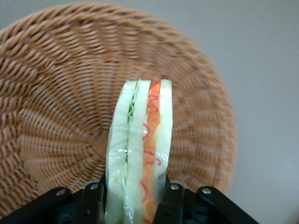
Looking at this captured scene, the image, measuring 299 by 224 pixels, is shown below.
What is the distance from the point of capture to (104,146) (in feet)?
0.759

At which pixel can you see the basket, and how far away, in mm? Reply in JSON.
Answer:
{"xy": [56, 107], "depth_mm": 220}

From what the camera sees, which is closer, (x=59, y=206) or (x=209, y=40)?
(x=59, y=206)

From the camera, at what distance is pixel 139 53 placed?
0.682 ft

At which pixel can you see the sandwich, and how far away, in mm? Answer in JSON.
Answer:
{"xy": [140, 154], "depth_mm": 128}

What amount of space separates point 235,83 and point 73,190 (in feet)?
0.845

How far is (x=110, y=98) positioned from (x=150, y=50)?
0.075 metres

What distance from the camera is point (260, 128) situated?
25.6cm

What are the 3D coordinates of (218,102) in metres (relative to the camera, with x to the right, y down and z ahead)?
(0.072, -0.013, 0.193)

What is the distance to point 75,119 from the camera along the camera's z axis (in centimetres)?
22.5

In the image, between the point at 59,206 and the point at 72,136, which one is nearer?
the point at 59,206

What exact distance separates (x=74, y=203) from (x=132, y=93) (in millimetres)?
85

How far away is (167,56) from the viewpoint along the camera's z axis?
19.7cm

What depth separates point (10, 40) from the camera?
0.167 meters

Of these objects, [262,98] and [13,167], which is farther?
[262,98]

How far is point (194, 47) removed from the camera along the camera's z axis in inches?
7.17

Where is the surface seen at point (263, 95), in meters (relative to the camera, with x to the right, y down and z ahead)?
(0.156, -0.026, 0.250)

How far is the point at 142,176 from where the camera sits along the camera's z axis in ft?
0.406

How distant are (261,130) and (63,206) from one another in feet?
0.851
